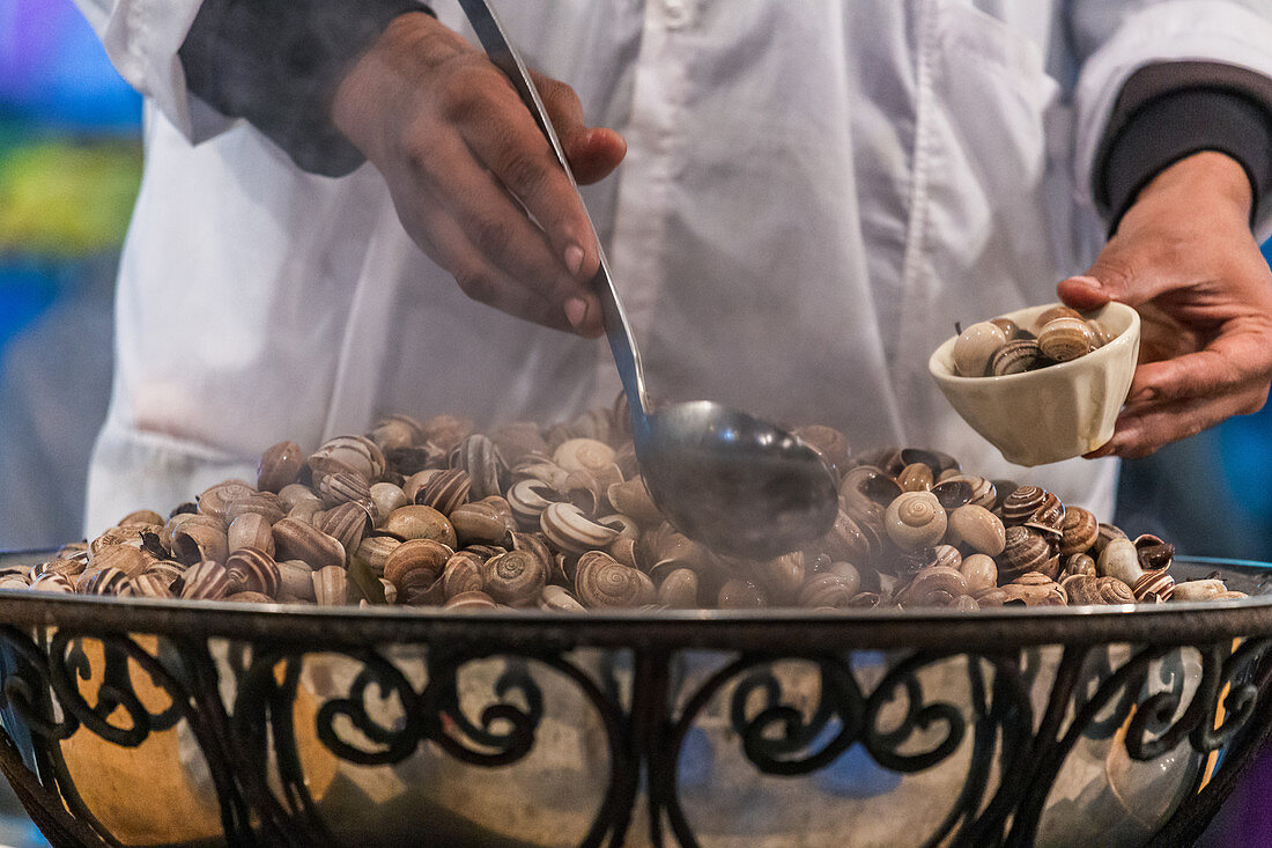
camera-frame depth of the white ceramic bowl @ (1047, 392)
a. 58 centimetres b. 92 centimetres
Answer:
a
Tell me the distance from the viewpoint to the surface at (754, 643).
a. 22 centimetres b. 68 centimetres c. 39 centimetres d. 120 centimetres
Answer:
c
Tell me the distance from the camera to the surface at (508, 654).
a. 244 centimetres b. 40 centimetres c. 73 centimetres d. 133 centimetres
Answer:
b
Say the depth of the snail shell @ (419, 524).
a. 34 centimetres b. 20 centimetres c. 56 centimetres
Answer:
c
